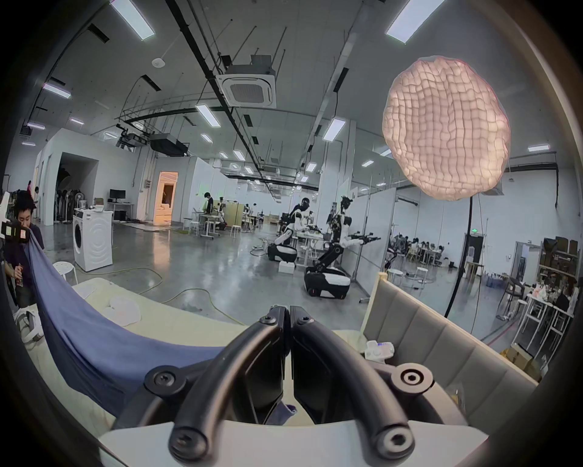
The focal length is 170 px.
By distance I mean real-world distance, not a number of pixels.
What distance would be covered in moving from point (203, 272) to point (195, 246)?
5.871 ft

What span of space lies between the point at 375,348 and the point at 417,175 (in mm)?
995

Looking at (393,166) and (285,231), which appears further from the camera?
(393,166)

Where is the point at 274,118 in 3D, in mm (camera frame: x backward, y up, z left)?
(-5663, 4441, 660)

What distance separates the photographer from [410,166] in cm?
87.8

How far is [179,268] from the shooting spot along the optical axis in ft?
8.279

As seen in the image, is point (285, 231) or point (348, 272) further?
point (285, 231)

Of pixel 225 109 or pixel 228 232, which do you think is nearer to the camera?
pixel 225 109

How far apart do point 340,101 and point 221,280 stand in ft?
18.836

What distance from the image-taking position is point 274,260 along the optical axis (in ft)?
13.335

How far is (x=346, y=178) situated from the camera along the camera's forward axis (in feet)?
18.491

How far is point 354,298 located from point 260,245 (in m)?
3.536

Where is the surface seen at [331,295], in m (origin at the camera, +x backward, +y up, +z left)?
(-2.440, -0.918, -0.588)

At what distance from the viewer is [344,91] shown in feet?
11.992

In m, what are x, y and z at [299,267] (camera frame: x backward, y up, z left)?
(-3.818, -0.749, -0.173)

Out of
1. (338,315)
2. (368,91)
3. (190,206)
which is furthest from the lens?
(190,206)

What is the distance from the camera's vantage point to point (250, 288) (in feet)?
7.900

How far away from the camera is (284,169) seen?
7.573 metres

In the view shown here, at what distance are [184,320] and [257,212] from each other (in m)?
6.538

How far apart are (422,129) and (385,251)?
196.4 cm

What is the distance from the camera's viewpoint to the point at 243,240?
5775mm

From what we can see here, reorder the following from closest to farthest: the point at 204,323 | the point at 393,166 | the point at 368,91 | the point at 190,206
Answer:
1. the point at 204,323
2. the point at 368,91
3. the point at 190,206
4. the point at 393,166

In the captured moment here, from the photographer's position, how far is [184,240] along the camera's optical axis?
175.18 inches
